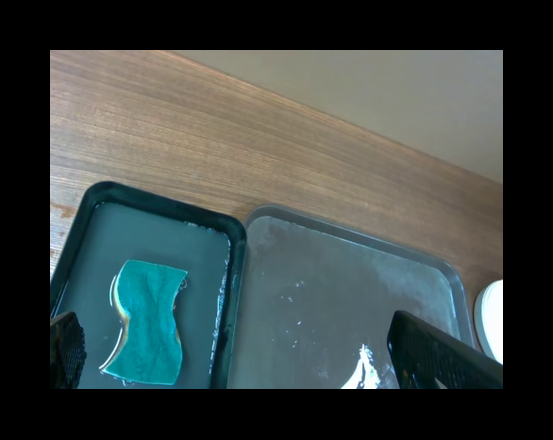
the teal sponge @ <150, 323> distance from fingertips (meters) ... 0.236
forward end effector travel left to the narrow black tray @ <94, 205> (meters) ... 0.250
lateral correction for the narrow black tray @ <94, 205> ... left
